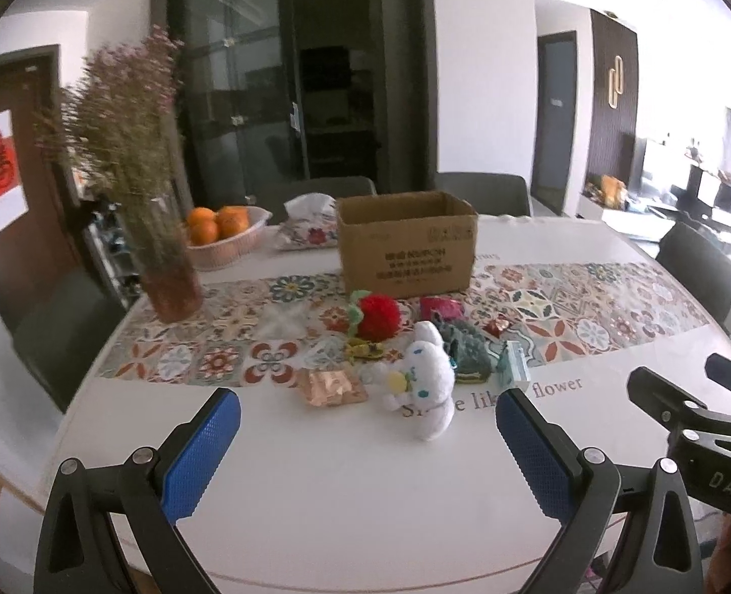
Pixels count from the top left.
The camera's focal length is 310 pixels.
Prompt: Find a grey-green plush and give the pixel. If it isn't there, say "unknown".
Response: [465, 353]

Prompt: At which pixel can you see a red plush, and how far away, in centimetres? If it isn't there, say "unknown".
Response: [379, 317], 45.2cm

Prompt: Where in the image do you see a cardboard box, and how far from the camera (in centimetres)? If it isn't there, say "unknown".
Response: [406, 245], 49.5cm

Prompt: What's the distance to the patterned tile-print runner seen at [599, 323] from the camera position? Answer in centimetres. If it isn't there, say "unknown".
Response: 46.7cm

